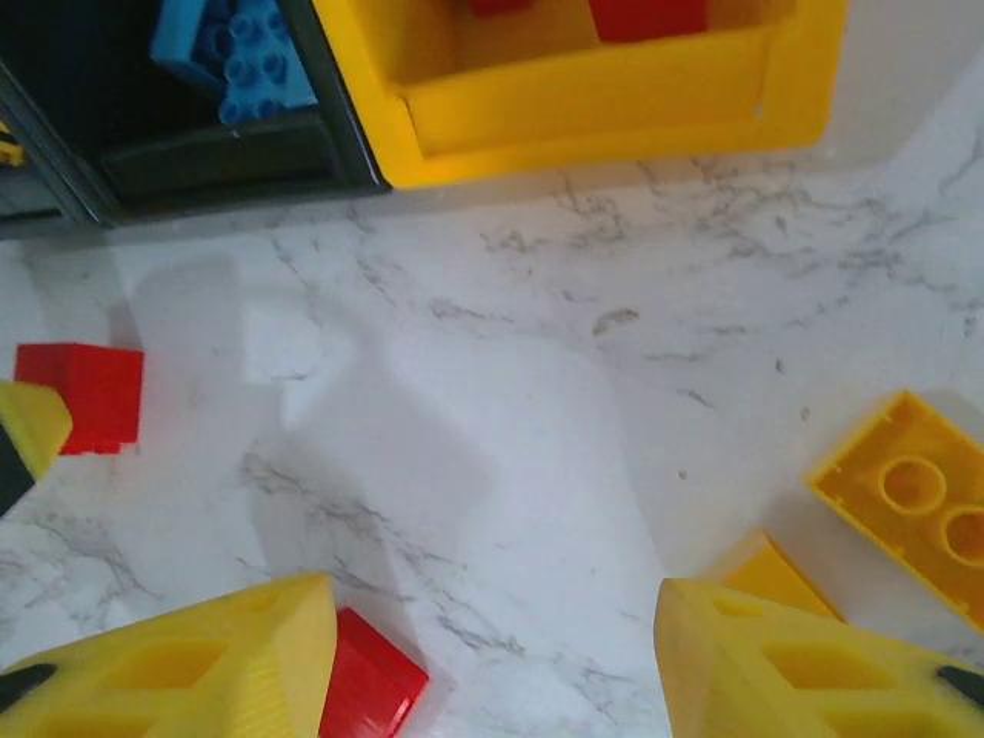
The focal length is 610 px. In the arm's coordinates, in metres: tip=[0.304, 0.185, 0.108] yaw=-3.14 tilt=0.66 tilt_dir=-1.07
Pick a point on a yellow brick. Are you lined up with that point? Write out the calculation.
Yellow brick: pixel (915, 498)
Spot straight below the gripper: (608, 537)
Gap right in the image ≈ 0.075 m
Gap up in the image ≈ 0.014 m
Image right, in the arm's axes = (cos(yaw), sin(yaw)) = (cos(-3.14), sin(-3.14)) = (-1.000, -0.002)
Image up, in the arm's axes = (-sin(yaw), cos(yaw)) = (0.002, -1.000)
Move = gap right * image right + gap up * image up = 0.075 * (-1.000, -0.002) + 0.014 * (0.002, -1.000) = (-0.075, -0.014) m
Goal = tip + move = (0.304, 0.185) + (-0.075, -0.014) = (0.229, 0.171) m
Length of the move = sqrt((-0.075)^2 + (-0.014)^2) = 0.076 m
Lined up (within 0.02 m)? 0.076 >= 0.02, so no
